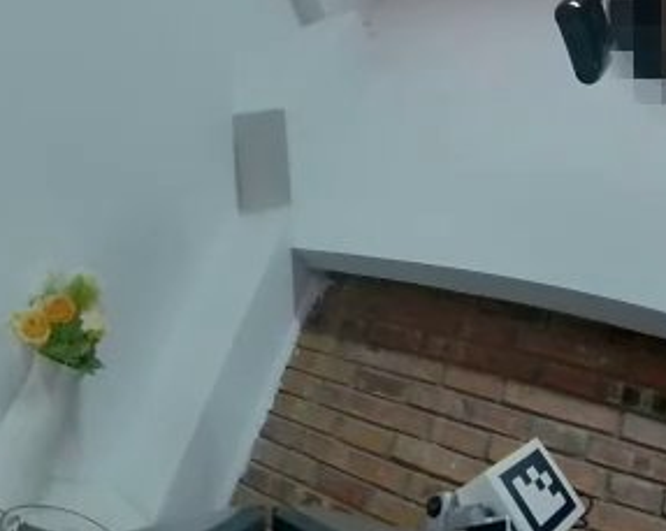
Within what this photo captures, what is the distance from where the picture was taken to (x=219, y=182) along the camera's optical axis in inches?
30.44

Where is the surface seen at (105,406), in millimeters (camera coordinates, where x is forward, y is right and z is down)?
(528, -421, 252)

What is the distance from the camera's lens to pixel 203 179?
2.386 ft

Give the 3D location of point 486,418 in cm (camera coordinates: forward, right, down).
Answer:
(62.2, 30.5, 28.1)

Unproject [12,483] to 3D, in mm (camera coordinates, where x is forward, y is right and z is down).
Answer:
(280, -414, 268)

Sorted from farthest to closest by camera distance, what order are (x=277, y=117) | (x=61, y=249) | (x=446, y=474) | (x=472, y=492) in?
(x=277, y=117) > (x=446, y=474) > (x=61, y=249) > (x=472, y=492)

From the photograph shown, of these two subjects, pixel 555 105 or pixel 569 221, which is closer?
pixel 569 221

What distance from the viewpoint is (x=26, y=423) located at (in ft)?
1.04

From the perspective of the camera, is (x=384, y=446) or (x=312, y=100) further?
(x=312, y=100)

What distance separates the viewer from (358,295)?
85.5 cm

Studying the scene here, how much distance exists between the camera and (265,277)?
28.64 inches

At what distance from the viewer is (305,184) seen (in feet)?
2.69

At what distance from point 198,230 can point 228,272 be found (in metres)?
0.11

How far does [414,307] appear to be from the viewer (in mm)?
797

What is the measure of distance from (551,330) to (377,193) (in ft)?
1.54

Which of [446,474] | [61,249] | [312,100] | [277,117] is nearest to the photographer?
[61,249]

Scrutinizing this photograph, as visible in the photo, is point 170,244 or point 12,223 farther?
point 170,244

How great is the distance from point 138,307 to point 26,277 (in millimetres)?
220

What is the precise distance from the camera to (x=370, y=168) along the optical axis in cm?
86.5

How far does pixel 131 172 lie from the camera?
0.57 metres

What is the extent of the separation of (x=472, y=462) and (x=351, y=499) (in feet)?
0.81

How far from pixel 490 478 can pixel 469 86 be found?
1.00 metres

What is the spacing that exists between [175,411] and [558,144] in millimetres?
995
